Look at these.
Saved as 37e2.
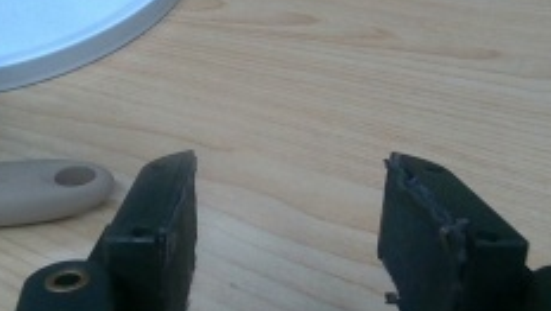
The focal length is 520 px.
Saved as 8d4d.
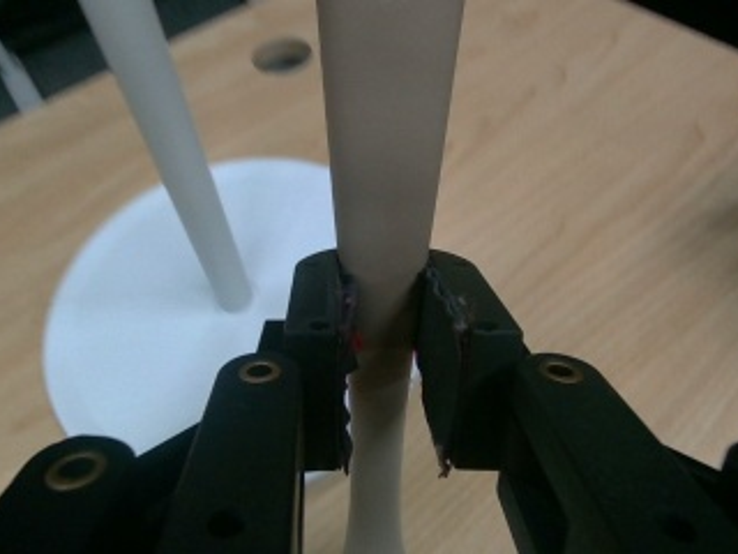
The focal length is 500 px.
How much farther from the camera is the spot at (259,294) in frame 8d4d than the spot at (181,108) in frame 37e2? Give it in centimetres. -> 5.9 centimetres
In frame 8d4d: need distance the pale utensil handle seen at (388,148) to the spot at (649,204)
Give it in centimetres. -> 29.4 centimetres
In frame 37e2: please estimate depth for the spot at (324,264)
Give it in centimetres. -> 16.6 centimetres
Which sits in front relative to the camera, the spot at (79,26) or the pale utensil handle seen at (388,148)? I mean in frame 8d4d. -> The pale utensil handle seen at (388,148)
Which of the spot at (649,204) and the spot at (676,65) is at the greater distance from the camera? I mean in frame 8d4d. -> The spot at (676,65)
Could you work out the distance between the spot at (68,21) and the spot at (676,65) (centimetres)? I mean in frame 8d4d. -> 168.0 centimetres
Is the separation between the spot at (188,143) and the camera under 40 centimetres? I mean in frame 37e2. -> Yes
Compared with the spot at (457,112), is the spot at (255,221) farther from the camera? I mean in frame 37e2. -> No
